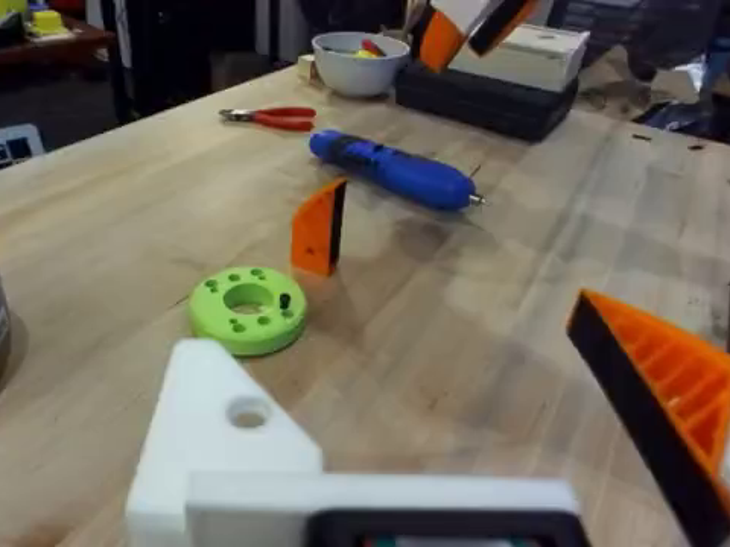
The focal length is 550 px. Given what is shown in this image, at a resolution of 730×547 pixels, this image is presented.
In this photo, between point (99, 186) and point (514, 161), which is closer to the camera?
point (99, 186)

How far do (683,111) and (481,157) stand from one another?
62.0 centimetres

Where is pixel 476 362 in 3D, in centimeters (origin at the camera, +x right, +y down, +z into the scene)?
(8.2, 6.6, 41.7)

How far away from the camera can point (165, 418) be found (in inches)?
4.87

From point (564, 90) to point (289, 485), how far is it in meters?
0.811

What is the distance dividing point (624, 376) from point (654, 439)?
0.068 ft

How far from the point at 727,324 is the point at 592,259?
0.392 feet

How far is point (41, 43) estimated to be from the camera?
4.492ft

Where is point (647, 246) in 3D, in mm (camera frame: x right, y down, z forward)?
(281, -26, 581)

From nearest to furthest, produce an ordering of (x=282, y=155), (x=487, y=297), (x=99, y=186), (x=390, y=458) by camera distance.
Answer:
(x=390, y=458), (x=487, y=297), (x=99, y=186), (x=282, y=155)

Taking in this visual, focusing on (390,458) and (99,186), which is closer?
(390,458)

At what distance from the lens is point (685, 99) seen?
112.1 cm

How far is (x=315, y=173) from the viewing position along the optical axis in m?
0.649

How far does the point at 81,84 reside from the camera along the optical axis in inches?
142.30

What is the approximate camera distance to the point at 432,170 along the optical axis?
58.3 cm

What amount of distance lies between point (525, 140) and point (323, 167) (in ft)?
0.990

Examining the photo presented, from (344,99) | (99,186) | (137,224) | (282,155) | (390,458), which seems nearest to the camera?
(390,458)

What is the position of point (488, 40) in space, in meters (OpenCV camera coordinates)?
(0.096, -0.182, 0.444)

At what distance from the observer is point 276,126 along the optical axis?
2.471 feet

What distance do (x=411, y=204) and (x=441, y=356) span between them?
233 millimetres

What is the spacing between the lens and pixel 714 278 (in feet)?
1.793

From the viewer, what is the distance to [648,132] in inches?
33.91

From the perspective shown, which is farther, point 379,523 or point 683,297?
point 683,297
